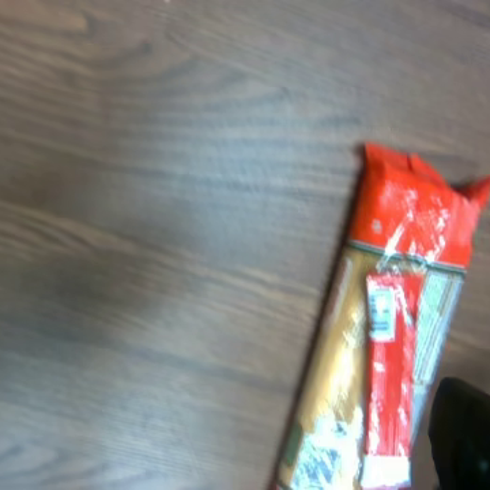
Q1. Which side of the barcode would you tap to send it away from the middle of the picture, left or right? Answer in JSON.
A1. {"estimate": "left"}

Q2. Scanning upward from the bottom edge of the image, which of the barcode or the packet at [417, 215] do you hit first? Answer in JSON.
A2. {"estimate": "the barcode"}

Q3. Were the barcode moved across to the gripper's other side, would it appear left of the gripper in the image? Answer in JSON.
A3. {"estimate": "yes"}

